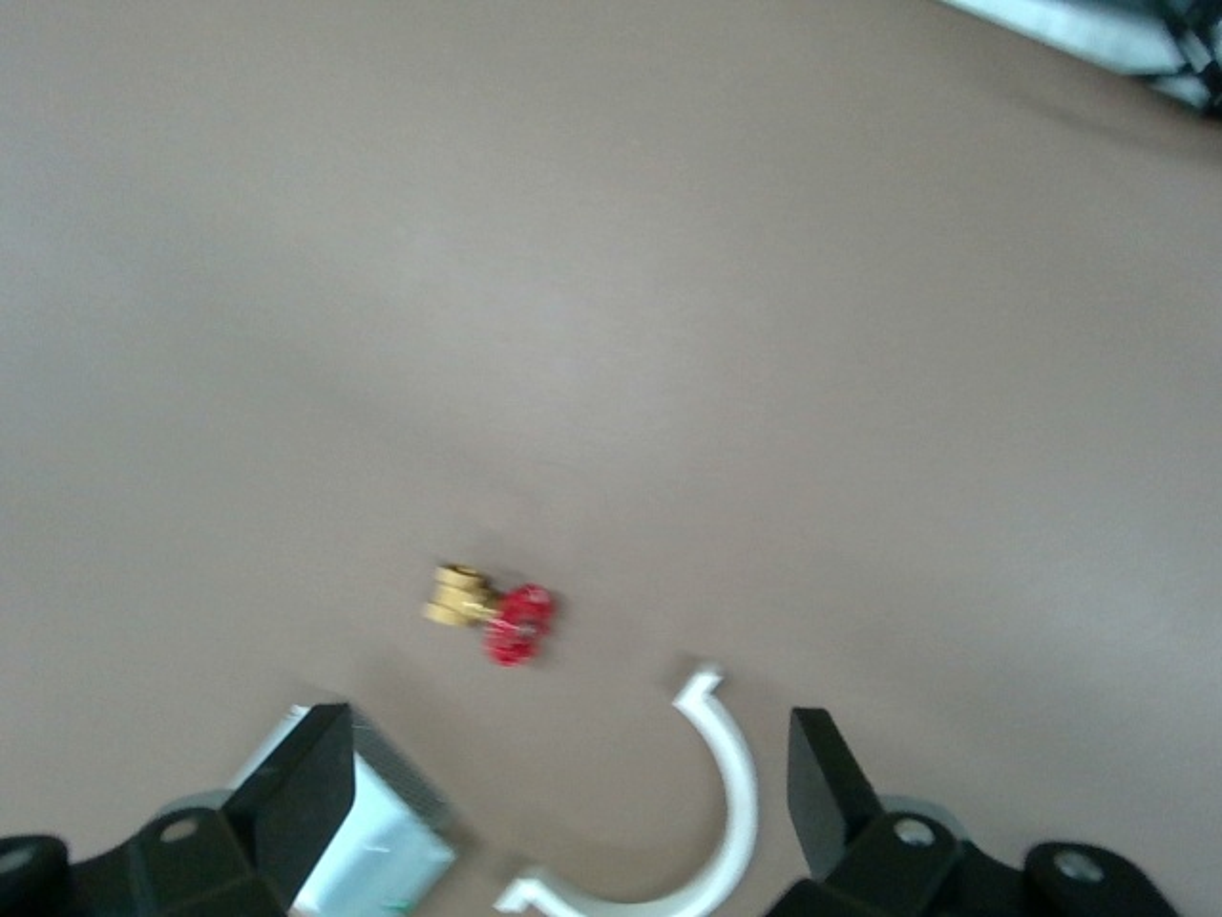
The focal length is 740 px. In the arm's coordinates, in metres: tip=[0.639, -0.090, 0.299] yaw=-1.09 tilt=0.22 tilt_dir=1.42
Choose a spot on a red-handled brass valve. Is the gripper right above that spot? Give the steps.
Red-handled brass valve: at (487, 612)
Going straight down, the gripper lands at: (687, 583)
Error right in the image ≈ -0.122 m
Error up in the image ≈ -0.015 m
Image right, in the arm's axes = (cos(yaw), sin(yaw)) = (cos(-1.09), sin(-1.09)) = (0.462, -0.887)
Image up, in the arm's axes = (-sin(yaw), cos(yaw)) = (0.887, 0.462)
Move = error right × image right + error up × image up = -0.122 × (0.462, -0.887) + (-0.015) × (0.887, 0.462) = (-0.070, 0.101) m
Goal = tip + move = (0.639, -0.090) + (-0.070, 0.101) = (0.569, 0.011) m
Distance to move = √((-0.070)² + 0.101²) = 0.123 m
Lined up (within 0.02 m)? 0.123 ≥ 0.02, so no
